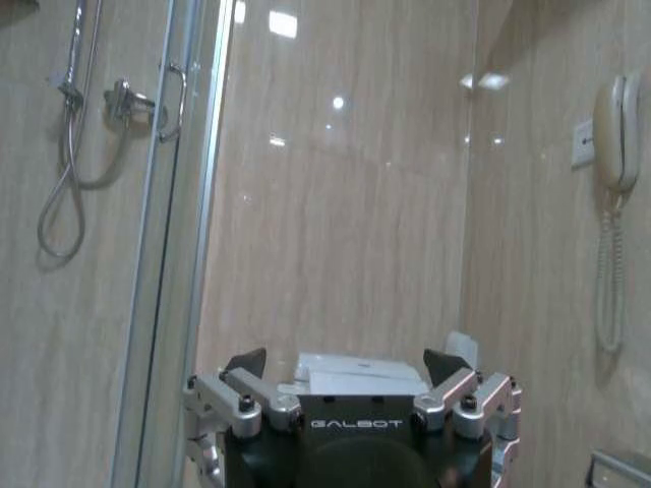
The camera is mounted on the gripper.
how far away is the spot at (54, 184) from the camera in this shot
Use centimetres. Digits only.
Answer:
113.0
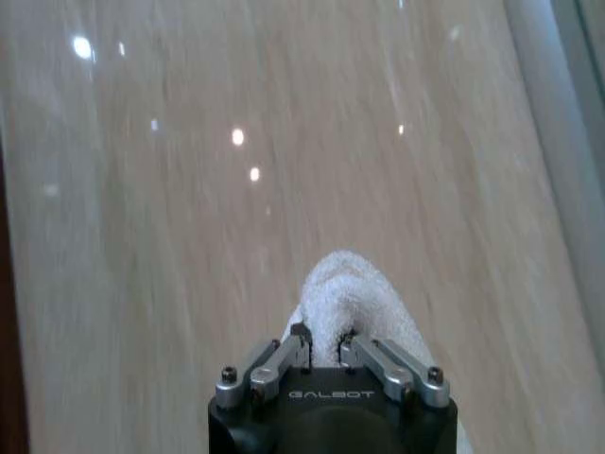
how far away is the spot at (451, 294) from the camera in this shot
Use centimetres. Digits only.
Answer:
29.5
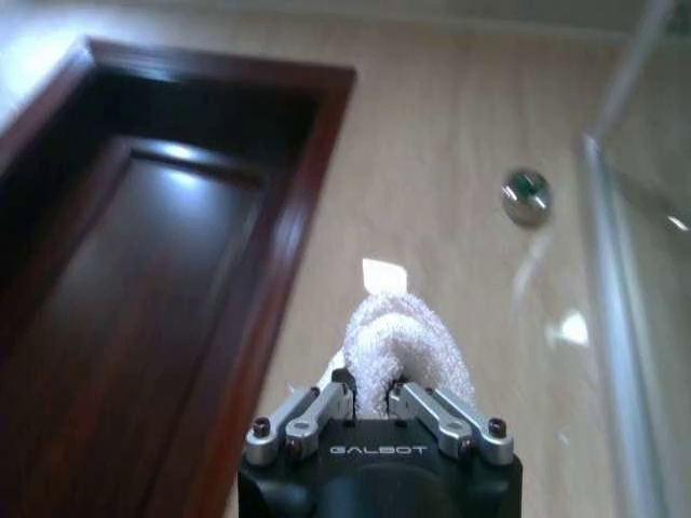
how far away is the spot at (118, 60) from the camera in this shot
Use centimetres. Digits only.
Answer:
97.2
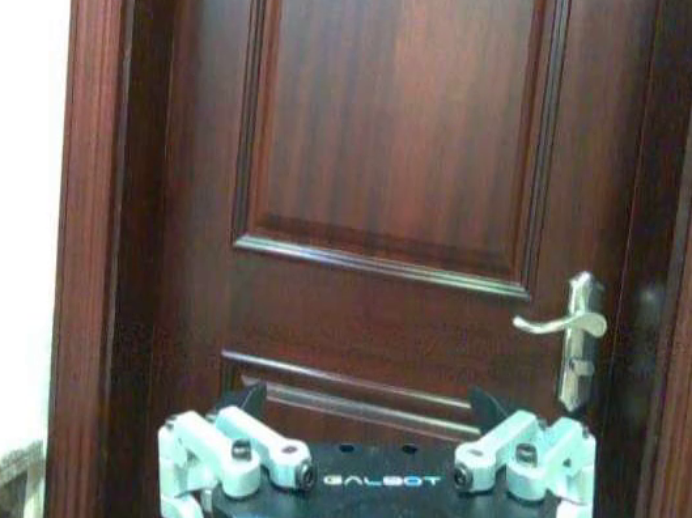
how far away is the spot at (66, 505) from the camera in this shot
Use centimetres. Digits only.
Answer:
55.4
